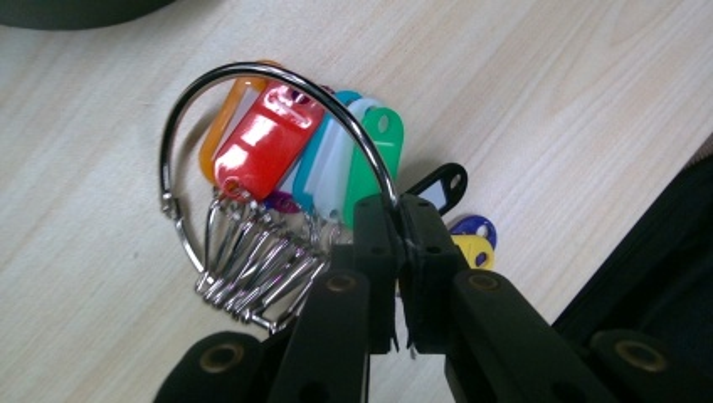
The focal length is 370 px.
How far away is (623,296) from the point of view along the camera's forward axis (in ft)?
0.759

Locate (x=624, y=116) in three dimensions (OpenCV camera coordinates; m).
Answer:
(0.121, -0.038, 0.162)

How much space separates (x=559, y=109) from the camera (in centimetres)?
15.5

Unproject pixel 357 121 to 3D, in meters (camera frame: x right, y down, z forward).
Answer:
(0.001, -0.021, 0.098)

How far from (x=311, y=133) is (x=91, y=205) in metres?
0.081

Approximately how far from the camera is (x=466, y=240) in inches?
5.80

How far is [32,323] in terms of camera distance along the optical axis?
128 mm

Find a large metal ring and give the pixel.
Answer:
(253, 69)

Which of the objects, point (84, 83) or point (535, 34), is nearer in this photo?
point (84, 83)

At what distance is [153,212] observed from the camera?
130 millimetres

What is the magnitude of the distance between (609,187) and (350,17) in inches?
5.40

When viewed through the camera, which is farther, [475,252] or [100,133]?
[475,252]

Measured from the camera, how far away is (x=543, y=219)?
0.162 meters

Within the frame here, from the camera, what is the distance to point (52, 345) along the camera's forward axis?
130 mm

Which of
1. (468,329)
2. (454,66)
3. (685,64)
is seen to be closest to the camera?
(468,329)

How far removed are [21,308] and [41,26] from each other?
0.095m

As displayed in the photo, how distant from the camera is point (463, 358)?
7.2cm

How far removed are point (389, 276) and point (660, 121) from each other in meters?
0.167
